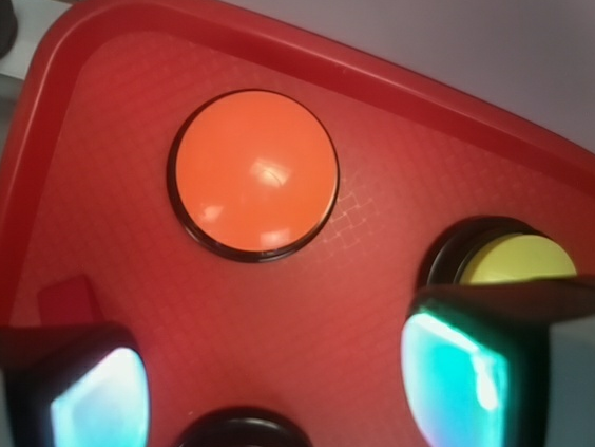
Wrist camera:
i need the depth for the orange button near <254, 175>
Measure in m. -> Approx. 0.151 metres
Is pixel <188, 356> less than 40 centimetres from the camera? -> Yes
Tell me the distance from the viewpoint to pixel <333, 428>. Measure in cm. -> Approx. 19.9 centimetres
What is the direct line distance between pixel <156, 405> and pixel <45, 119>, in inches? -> Approx. 6.3 inches
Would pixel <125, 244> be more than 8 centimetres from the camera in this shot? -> Yes
